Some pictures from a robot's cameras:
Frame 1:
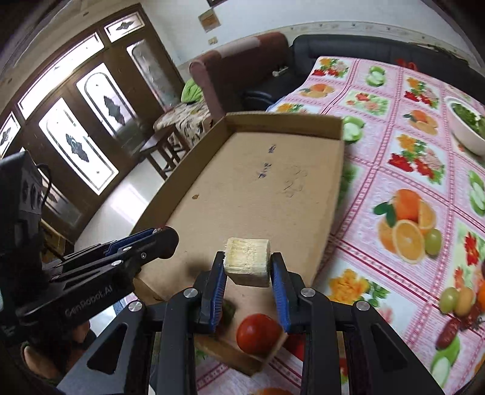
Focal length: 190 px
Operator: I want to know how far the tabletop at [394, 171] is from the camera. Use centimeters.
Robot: 18.1
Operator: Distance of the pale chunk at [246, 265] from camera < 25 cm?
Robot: Yep.
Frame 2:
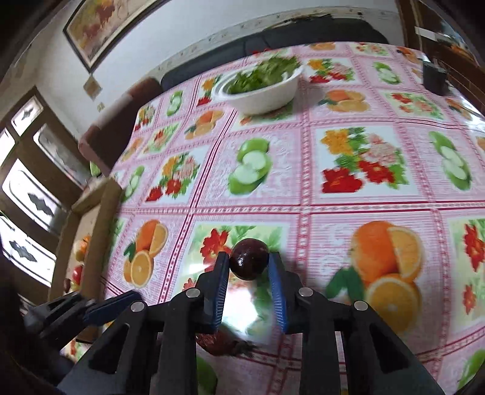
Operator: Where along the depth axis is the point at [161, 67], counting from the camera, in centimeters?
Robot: 127.2
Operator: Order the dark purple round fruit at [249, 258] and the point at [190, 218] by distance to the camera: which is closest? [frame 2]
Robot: dark purple round fruit at [249, 258]
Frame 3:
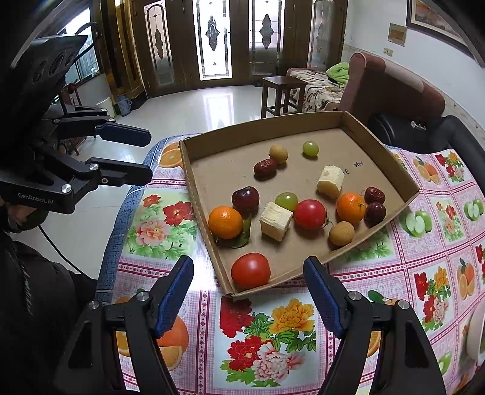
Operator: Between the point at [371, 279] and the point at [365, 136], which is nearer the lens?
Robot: point at [371, 279]
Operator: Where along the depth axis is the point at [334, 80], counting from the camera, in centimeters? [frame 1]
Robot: 34.1
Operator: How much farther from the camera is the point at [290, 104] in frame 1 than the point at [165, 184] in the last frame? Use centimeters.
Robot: 10.5
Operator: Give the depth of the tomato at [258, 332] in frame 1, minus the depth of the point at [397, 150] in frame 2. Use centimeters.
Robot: -2.9
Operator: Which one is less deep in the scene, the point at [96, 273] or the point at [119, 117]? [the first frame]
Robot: point at [96, 273]
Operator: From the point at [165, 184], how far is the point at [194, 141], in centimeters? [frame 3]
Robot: 7.1
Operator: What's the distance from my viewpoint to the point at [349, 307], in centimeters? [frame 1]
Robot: 6.6
